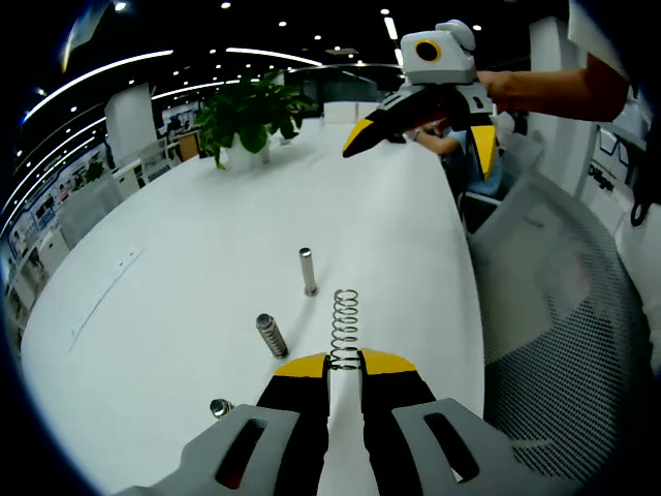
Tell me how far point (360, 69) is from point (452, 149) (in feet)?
17.917

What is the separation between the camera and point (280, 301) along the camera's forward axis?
0.780 ft

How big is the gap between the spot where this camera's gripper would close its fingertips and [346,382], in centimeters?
7.6

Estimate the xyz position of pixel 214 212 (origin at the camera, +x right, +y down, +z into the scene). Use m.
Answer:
(-0.265, -0.085, 0.404)

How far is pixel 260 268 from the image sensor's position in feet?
0.913

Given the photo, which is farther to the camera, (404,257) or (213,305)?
(404,257)

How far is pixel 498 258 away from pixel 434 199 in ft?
0.707

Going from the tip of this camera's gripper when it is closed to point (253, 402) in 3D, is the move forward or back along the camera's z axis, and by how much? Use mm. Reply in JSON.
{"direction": "forward", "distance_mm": 33}

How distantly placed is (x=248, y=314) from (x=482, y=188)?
3.691 feet

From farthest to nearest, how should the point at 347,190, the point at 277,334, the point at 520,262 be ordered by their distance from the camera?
1. the point at 347,190
2. the point at 520,262
3. the point at 277,334

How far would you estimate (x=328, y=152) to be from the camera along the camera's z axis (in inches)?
27.42

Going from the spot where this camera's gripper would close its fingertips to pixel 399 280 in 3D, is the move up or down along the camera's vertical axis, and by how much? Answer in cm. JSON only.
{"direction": "up", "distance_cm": 2.4}

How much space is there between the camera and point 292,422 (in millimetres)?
50

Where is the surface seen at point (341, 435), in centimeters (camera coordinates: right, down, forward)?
(0.2, 14.7, 13.0)

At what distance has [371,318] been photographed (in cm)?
21.9

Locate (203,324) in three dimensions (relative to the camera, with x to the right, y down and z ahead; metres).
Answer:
(-0.156, 0.084, 0.207)

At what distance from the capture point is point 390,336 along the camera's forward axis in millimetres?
203

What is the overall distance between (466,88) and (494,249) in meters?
0.217

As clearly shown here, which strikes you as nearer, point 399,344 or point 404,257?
point 399,344

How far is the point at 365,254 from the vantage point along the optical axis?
295mm

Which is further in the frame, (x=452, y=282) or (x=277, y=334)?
(x=452, y=282)

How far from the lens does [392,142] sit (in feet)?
2.758

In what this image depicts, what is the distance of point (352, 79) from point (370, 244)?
5883 mm

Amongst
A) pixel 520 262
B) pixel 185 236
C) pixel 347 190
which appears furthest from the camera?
pixel 347 190

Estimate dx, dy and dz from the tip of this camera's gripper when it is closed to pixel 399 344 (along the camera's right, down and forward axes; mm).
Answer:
(55, 32, 79)

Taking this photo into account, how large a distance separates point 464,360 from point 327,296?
0.540ft

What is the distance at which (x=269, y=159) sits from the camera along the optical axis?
654 millimetres
